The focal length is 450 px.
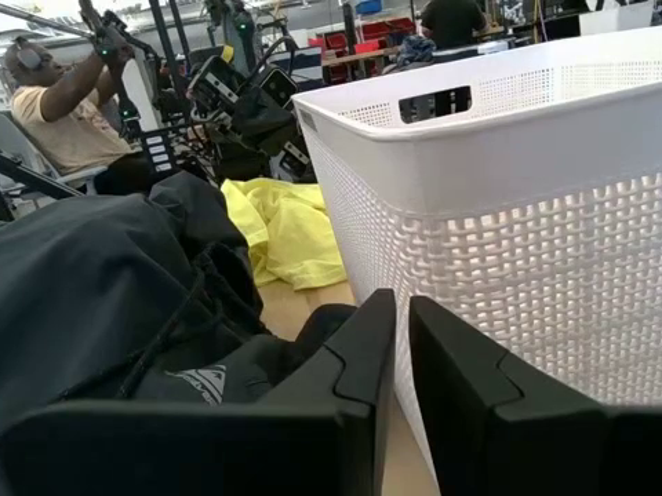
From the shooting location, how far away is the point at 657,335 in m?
0.165

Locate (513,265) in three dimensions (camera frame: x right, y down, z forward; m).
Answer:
(0.060, 0.006, 0.144)

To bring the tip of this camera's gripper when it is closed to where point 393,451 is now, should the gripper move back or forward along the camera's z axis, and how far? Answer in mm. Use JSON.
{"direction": "forward", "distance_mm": 172}

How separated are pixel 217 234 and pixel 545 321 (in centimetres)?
24.8

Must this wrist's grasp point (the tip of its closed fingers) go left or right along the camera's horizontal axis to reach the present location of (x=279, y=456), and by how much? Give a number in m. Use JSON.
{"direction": "left", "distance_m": 0.020}

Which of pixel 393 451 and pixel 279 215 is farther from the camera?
pixel 279 215

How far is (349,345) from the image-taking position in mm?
76

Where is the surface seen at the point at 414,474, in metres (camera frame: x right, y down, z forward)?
(0.050, 0.136, 0.263)

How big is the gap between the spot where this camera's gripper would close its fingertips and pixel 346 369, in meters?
0.044

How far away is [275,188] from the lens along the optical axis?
0.613 m

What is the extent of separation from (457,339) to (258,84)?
573 mm

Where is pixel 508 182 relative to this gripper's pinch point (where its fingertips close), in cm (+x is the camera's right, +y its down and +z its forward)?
(3.6, -3.8, 2.2)

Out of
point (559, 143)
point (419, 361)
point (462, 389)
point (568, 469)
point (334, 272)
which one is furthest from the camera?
point (334, 272)

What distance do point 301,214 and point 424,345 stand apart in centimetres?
49.8

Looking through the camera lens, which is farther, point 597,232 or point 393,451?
point 393,451

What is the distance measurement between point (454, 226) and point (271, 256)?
45.0 cm

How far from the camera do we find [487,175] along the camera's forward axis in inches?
5.07

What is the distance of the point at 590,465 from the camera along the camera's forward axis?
38mm

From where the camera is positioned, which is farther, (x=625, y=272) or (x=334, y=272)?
(x=334, y=272)

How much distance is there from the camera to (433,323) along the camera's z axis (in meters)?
0.086

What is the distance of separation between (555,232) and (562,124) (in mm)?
35

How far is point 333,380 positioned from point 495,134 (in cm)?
9.1

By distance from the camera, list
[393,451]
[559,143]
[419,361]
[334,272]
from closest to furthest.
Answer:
[419,361] → [559,143] → [393,451] → [334,272]

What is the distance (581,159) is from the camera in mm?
129

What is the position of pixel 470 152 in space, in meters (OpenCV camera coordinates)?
(0.040, -0.027, 0.125)

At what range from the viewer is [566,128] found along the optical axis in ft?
0.408

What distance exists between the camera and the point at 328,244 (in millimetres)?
566
